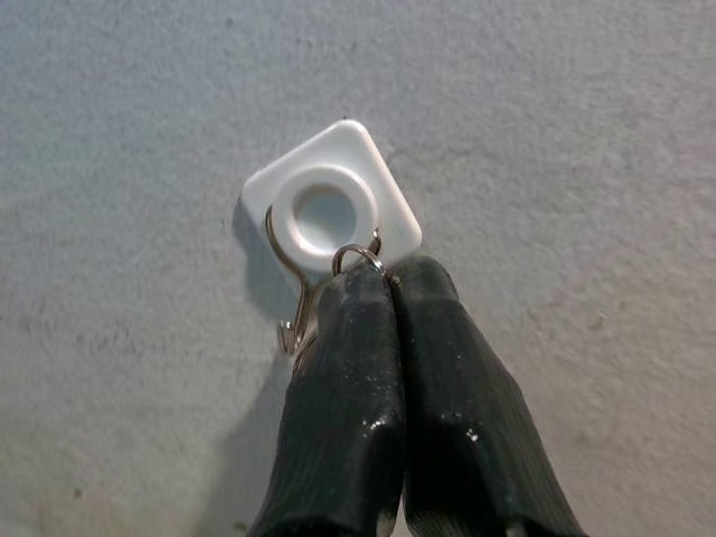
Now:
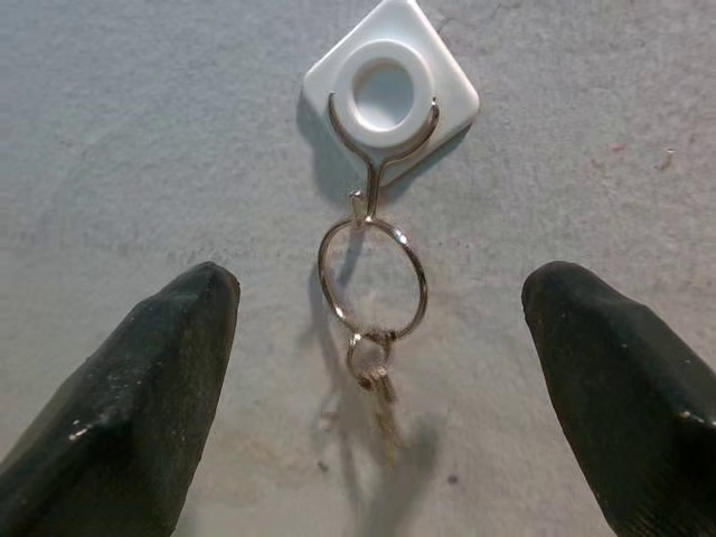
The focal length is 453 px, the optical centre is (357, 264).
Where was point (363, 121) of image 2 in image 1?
[301, 240]
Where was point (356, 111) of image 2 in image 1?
[295, 229]
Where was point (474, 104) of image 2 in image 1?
[417, 239]
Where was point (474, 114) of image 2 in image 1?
[416, 249]
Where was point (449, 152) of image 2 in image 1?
hidden
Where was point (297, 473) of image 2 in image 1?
out of view
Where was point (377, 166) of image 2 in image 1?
[312, 285]
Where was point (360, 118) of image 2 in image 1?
[299, 237]
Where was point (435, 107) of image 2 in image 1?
[377, 238]
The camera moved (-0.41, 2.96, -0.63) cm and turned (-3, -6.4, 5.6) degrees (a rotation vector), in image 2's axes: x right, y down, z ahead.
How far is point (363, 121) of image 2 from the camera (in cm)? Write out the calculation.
In image 1: (301, 240)
Lens distortion: small
Corrected for the turn = (301, 240) rotated by (3, 6.4, -5.6) degrees = (348, 220)
Disparity in y = 220 - 121 = 99 px
Pixels from centre = 220 - 264 = -44 px
Depth = (focal length * move down - pixels from centre * move ahead) / disparity = (453 * 2.96 - (-44) * (-0.63)) / 99 = (1340.88 - 27.72) / 99 = 1313.16 / 99 = 13.3 cm
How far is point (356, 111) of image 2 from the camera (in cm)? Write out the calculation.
In image 1: (295, 229)
Lens distortion: small
Corrected for the turn = (295, 229) rotated by (3, 6.4, -5.6) degrees = (341, 209)
Disparity in y = 209 - 111 = 98 px
Pixels from centre = 209 - 264 = -55 px
Depth = (focal length * move down - pixels from centre * move ahead) / disparity = (453 * 2.96 - (-55) * (-0.63)) / 98 = (1340.88 - 34.65) / 98 = 1306.23 / 98 = 13.3 cm
